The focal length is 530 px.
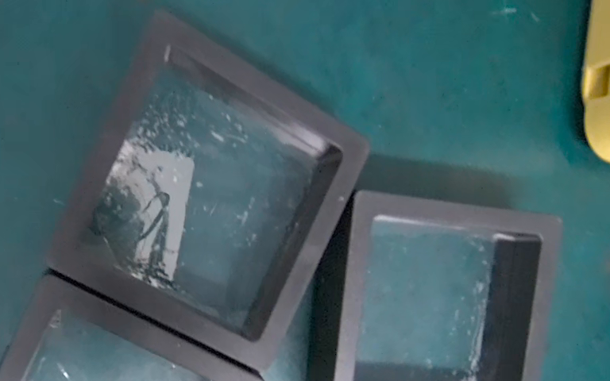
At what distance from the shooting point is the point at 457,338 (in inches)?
7.26

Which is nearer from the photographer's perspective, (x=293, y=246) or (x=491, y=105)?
(x=293, y=246)

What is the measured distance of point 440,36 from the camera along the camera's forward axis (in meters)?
0.19

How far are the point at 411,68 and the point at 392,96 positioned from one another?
1.0 centimetres

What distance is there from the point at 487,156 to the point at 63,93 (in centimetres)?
13.5

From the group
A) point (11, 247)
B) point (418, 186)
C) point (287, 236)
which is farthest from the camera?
point (418, 186)

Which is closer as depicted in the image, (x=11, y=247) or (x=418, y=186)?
(x=11, y=247)

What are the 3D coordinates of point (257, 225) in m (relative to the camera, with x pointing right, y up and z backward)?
(-0.015, -0.010, -0.163)

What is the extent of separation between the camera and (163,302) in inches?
5.53

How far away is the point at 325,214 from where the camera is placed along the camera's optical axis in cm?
15.5

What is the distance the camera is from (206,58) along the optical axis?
147 millimetres

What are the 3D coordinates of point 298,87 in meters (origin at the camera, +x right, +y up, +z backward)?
(-0.004, 0.028, -0.171)

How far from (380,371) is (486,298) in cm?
4.3

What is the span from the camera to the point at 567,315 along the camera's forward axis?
0.20 m

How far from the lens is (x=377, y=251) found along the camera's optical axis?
0.570 feet

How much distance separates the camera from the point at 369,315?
17.4 centimetres

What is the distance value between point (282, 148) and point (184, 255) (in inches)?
1.65

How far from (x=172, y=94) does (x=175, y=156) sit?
0.054 feet

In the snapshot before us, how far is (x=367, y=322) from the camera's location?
173 mm

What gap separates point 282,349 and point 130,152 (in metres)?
0.07

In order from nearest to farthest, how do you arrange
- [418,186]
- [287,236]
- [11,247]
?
[11,247] → [287,236] → [418,186]

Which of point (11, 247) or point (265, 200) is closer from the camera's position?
point (11, 247)

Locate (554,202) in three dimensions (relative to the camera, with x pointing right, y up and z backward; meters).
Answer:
(0.082, -0.006, -0.202)
